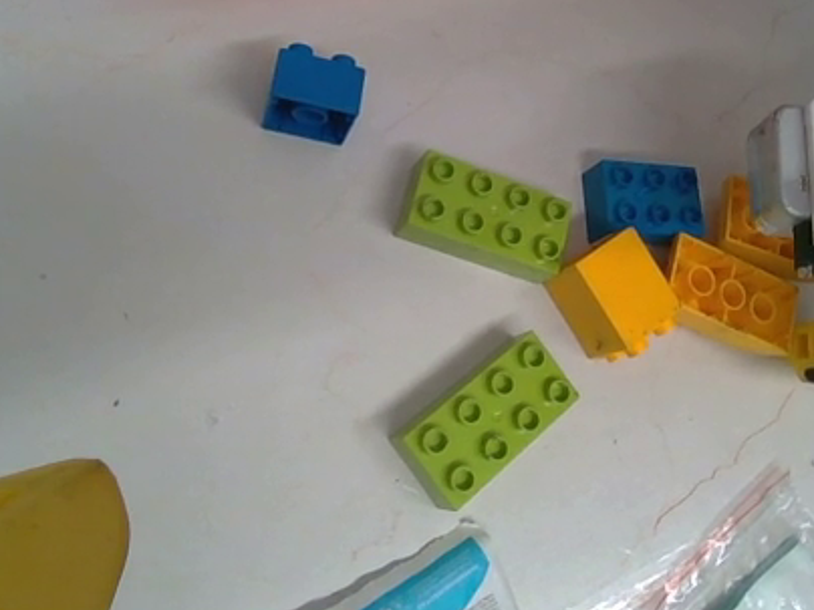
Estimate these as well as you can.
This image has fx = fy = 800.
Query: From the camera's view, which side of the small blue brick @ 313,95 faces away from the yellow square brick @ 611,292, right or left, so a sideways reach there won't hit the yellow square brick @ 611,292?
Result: left
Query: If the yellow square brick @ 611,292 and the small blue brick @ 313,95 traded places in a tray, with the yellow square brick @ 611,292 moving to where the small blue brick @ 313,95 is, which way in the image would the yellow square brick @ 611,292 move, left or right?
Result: left
